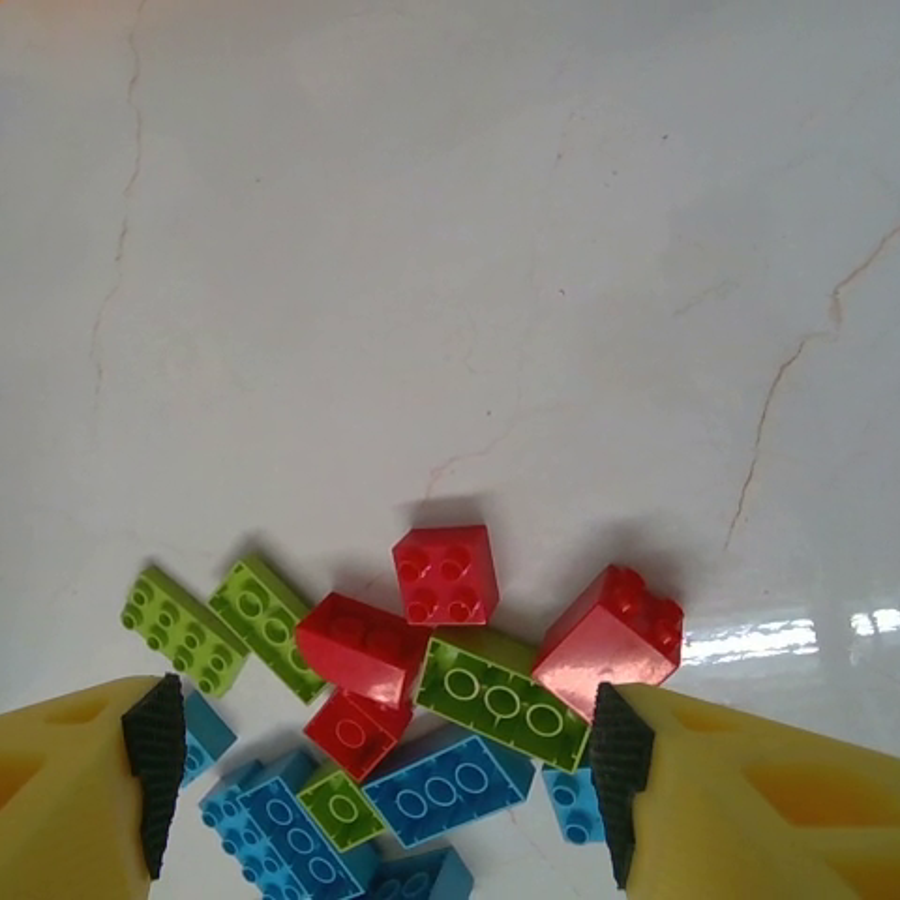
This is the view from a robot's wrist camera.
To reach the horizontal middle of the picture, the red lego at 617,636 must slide left.
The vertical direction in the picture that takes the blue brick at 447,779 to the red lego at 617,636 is up.
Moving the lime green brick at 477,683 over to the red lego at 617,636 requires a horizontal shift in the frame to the right.
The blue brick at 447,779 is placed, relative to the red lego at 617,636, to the left in this shot.
